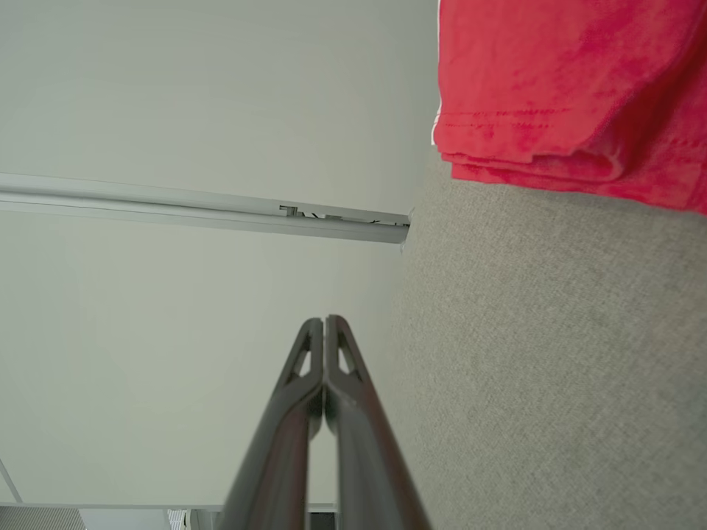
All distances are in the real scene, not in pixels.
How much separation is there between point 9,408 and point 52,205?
49.3 centimetres

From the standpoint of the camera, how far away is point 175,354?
708 mm

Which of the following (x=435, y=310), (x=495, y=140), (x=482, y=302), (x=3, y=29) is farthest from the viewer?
(x=3, y=29)

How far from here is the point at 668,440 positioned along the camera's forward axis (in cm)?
12.3

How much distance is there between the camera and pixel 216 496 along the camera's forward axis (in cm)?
89.6

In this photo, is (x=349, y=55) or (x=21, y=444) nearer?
(x=349, y=55)

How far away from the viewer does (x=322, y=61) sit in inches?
23.80

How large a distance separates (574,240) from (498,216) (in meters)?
0.07

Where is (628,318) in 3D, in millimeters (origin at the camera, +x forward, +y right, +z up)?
(145, 105, -21)

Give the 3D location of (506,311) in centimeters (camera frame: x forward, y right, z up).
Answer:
(21.7, 8.8, -2.8)

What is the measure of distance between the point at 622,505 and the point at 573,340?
0.07m

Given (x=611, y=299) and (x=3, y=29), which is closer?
(x=611, y=299)

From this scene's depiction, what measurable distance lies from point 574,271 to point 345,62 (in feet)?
1.84

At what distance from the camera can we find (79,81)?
525mm

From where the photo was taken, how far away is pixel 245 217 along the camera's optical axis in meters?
0.64

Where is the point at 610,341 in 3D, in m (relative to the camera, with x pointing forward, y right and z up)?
(0.150, 0.102, -0.031)

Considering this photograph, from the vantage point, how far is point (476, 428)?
0.22m

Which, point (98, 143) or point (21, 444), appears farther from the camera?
point (21, 444)

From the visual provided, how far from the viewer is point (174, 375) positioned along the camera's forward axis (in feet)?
2.38

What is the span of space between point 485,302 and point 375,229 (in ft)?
1.58

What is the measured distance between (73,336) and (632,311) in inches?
33.10

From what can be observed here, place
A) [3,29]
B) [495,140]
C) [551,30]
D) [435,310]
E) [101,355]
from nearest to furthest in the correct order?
[551,30] < [495,140] < [435,310] < [3,29] < [101,355]

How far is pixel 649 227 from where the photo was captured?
14.3 centimetres
